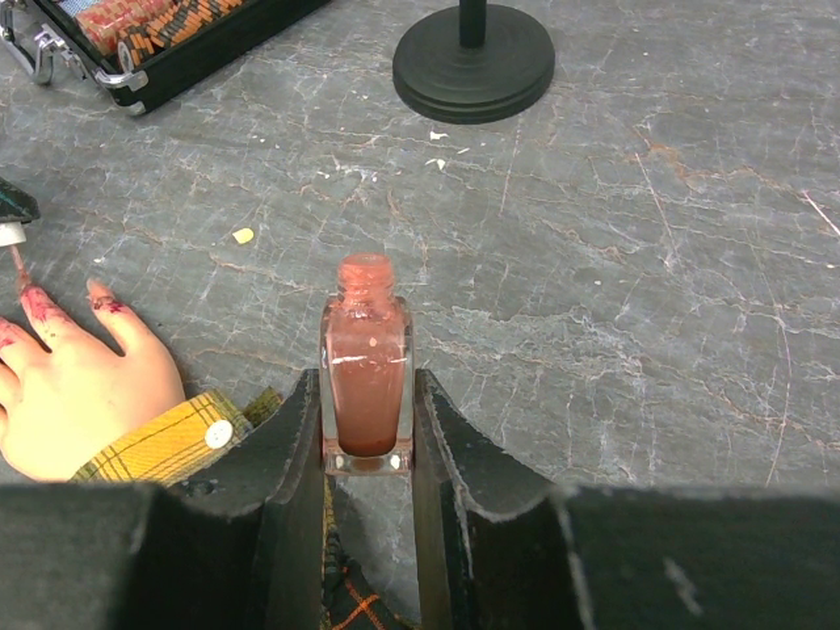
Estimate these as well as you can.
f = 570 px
[request] Please, the length of the polish bottle in centimetres?
[reply] 4.8 centimetres
[request] Could you tell me the width of the polish bottle in centimetres?
[reply] 1.9 centimetres
[request] Looking at this photo, what's the depth of the round black stand in centimetres?
[reply] 37.5 centimetres
[request] In this picture, how far from the camera is the polish bottle in centimetres?
[reply] 11.8 centimetres
[request] what's the real distance the polish bottle at (366, 366) to the round black stand at (475, 53)
[centimetres]
[reply] 32.4 centimetres
